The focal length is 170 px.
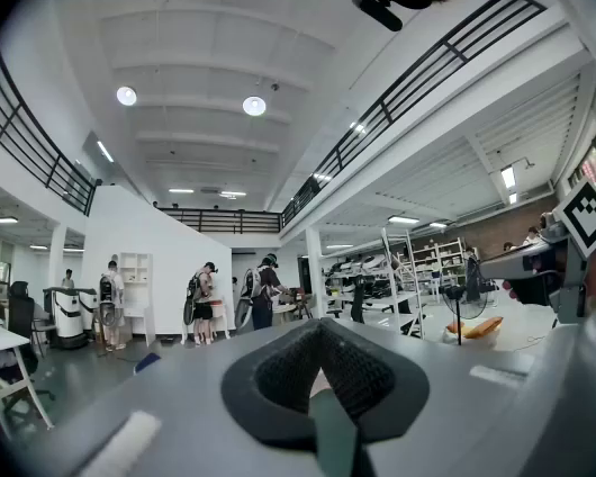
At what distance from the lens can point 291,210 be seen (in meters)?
5.851

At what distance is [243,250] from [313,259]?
10.813ft

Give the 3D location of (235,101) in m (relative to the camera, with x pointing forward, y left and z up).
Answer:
(4.266, 2.037, 4.142)

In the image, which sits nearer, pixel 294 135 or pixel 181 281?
pixel 181 281

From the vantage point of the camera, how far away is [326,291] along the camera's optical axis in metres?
3.917

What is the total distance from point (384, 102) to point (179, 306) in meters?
5.596

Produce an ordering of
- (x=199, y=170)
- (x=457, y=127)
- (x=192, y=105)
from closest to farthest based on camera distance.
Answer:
(x=457, y=127) → (x=192, y=105) → (x=199, y=170)

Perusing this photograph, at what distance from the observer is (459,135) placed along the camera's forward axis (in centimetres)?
110.7

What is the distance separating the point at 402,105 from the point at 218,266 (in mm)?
4810

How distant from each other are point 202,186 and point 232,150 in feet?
9.728

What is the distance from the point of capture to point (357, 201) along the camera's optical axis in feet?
9.116

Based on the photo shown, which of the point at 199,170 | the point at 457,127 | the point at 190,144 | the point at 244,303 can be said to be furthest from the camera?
the point at 199,170

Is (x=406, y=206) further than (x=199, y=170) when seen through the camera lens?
No

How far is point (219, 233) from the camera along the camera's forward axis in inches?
217.70

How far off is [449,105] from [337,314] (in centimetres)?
299.2

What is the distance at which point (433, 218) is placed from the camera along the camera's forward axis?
4.538 meters

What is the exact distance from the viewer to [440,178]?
8.044 ft

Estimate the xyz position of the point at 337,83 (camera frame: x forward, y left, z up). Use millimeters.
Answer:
(3107, -838, 3719)

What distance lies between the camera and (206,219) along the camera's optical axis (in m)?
5.578

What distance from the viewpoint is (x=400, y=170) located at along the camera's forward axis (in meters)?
1.823

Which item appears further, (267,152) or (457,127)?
(267,152)

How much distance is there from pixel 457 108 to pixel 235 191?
368.84 inches

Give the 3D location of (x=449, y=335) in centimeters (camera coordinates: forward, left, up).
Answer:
(183.6, -232.8, -158.9)
